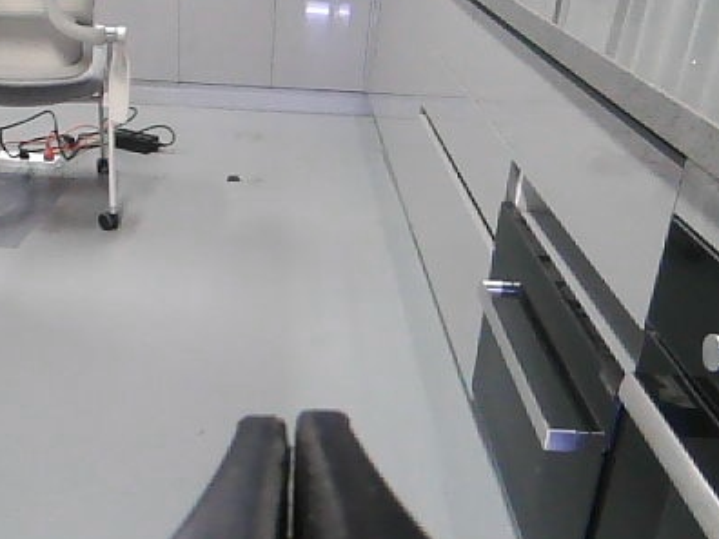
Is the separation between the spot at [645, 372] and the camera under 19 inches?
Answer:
No
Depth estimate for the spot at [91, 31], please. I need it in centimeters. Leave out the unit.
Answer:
234.5
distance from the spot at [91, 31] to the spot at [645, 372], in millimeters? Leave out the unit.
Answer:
1882
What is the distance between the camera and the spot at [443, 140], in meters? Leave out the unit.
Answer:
2.111
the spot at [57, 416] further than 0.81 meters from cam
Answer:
Yes
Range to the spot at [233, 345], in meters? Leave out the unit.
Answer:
2.019
